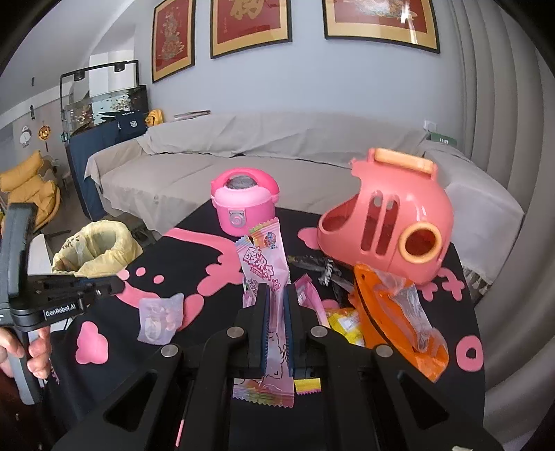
Can you estimate how far the surface at (418, 347) is from the surface at (114, 196)?
a) 99.9 centimetres
b) 59.6 centimetres
c) 167.5 centimetres
Answer: c
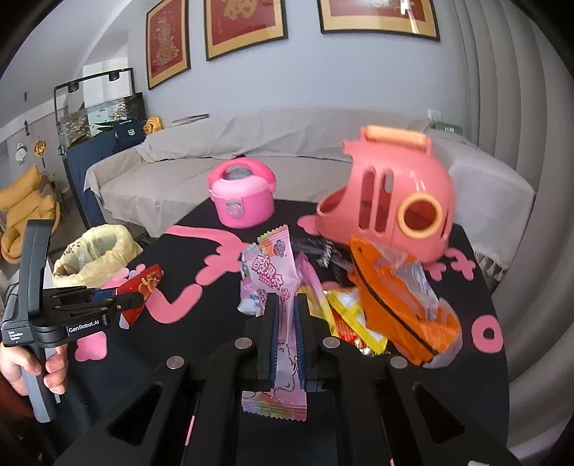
Can you estimate how far the surface at (320, 302) is from the surface at (233, 165)?
a) 28.2 centimetres
b) 111.1 centimetres
c) 56.0 centimetres
Answer: a
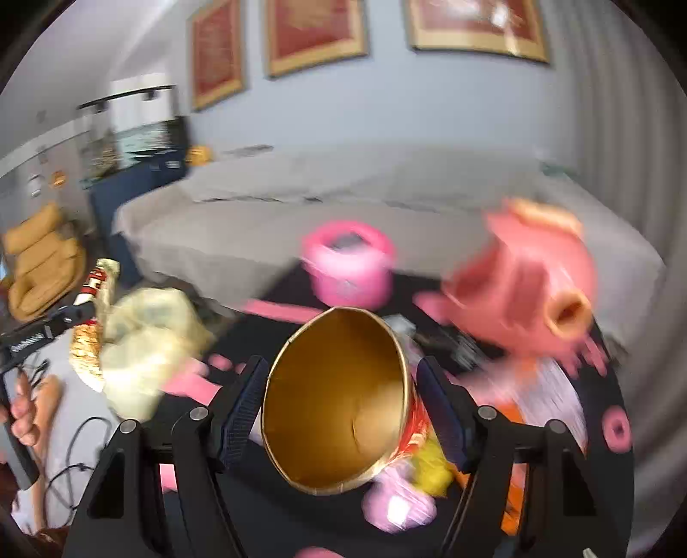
Can you estimate how far the surface at (478, 333) is from the surface at (317, 208)?
a) 59.4 centimetres
b) 21.9 centimetres
c) 98.0 centimetres
d) 36.1 centimetres
Answer: c
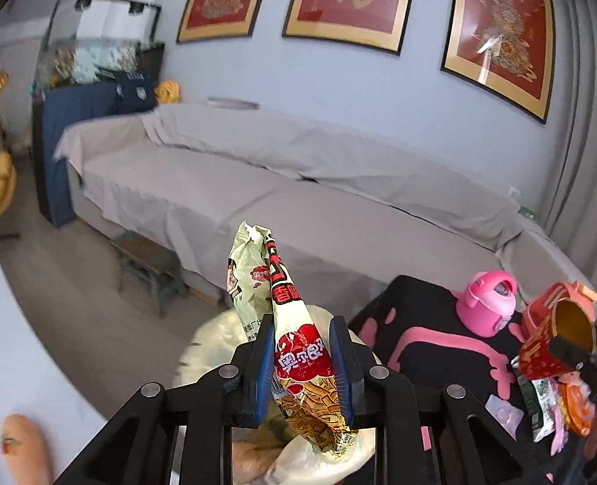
Can you estimate how far the surface at (413, 282) is from the surface at (323, 291)?
a) 61.4 centimetres
b) 28.5 centimetres
Answer: b
